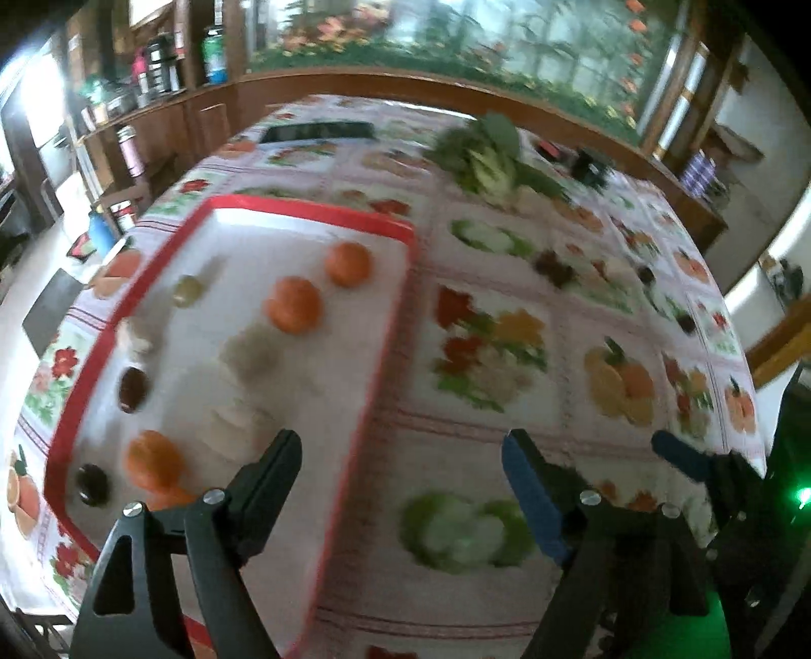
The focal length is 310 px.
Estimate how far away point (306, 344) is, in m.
0.193
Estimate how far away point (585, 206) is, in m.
0.353
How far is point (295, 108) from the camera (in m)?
0.423
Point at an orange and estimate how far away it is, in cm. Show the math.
Position in the image: (347, 264)
Opposite edges: (325, 264), (372, 264)
Apparent size = 372 - 325 = 47 px
Physical size: about 3.3 cm
Depth = focal length * physical size / apparent size = 310 * 3.3 / 47 = 21.8 cm
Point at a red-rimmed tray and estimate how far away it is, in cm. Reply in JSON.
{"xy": [232, 225], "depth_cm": 24.3}
